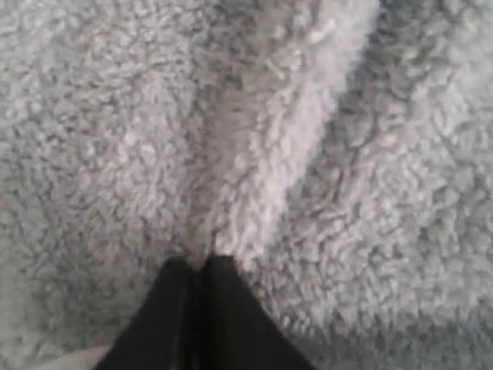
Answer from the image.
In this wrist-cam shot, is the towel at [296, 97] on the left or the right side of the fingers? right
